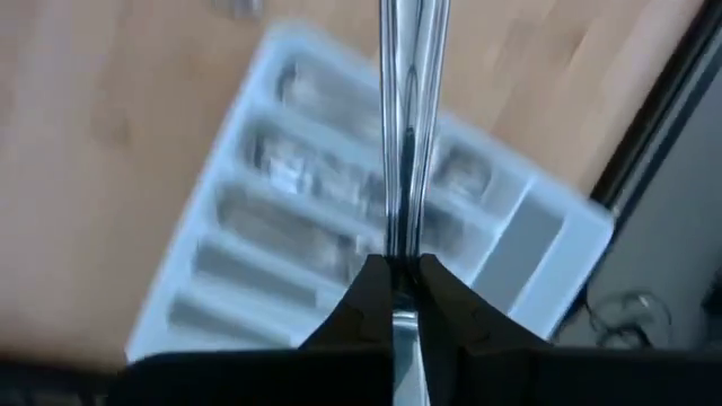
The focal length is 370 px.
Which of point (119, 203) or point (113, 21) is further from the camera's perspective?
point (119, 203)

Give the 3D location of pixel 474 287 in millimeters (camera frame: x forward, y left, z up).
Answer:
(420, -129, -94)

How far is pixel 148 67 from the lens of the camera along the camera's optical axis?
283 millimetres

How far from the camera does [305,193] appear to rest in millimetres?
319

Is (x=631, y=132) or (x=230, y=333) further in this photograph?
(x=631, y=132)

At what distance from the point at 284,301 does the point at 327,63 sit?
21.6 centimetres

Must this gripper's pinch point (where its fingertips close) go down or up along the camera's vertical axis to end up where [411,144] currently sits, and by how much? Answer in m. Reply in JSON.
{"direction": "up", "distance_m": 0.035}

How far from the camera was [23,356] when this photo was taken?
322 mm

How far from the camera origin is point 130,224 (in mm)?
314

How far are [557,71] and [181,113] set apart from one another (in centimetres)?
35.8

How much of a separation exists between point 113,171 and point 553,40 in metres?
0.419

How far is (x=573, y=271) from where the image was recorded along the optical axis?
397mm

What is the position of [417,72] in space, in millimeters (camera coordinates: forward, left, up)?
(95, -14, 34)

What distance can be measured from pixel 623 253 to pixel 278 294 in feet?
1.403

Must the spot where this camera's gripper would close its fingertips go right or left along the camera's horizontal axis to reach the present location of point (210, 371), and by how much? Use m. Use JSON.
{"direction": "left", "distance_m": 0.025}

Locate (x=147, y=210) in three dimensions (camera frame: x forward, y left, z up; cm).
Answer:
(31.4, 18.5, -0.5)

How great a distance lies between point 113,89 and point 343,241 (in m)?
0.222

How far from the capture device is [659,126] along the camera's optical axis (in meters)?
0.398

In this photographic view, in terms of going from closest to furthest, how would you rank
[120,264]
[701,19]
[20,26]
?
[20,26] → [120,264] → [701,19]

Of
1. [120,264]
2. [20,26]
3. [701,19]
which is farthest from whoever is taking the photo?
[701,19]

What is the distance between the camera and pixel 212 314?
0.336 metres

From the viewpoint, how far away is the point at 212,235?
0.316 metres

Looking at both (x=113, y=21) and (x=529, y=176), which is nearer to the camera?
(x=113, y=21)

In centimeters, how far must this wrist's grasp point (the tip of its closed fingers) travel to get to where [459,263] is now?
28.1

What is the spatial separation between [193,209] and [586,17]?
40.5 cm

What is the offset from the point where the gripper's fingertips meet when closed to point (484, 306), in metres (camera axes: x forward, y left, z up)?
(-0.037, -0.014, -0.002)

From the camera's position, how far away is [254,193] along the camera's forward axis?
12.27 inches
